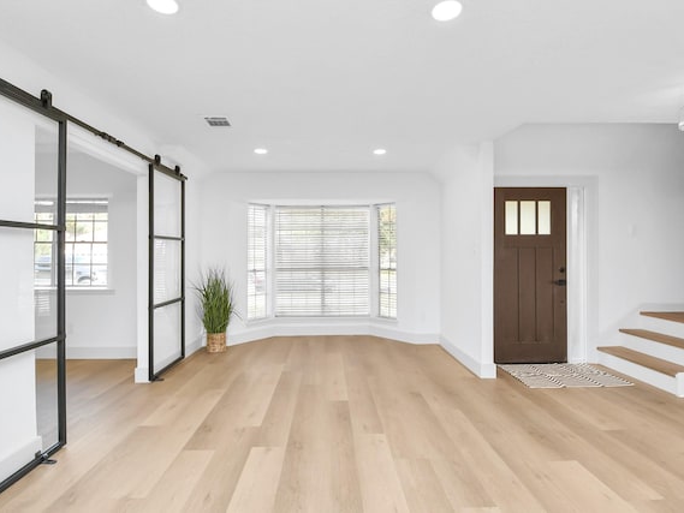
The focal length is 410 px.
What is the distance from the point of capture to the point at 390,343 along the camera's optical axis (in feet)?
19.1

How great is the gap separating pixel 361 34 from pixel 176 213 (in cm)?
339

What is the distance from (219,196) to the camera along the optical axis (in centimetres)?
582

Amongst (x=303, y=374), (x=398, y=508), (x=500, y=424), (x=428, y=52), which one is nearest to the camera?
(x=398, y=508)

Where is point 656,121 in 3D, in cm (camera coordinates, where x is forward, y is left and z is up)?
(382, -293, 125)

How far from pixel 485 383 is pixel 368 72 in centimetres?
306

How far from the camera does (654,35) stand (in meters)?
2.25

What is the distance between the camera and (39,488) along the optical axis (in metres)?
2.21

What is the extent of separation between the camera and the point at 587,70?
2.67 m

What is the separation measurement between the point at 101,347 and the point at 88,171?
2.15 metres

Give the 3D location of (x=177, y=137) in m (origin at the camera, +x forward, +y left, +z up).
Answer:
(4.16, 1.68, 1.22)

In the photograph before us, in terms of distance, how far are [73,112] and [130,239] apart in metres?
2.27

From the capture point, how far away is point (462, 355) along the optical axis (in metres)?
4.79

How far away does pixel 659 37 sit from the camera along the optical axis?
7.48 ft

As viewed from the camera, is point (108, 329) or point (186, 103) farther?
point (108, 329)

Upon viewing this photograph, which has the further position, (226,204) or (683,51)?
(226,204)

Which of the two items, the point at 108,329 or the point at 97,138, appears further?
the point at 108,329

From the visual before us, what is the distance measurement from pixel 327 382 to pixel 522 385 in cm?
191

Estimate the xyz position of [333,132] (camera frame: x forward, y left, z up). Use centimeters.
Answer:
(396, 8, 120)

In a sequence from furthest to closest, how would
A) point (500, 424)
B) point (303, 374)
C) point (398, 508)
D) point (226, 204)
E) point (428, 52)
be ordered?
point (226, 204) → point (303, 374) → point (500, 424) → point (428, 52) → point (398, 508)

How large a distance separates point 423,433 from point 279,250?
165 inches

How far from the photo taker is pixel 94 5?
6.40ft

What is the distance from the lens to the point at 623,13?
204 cm
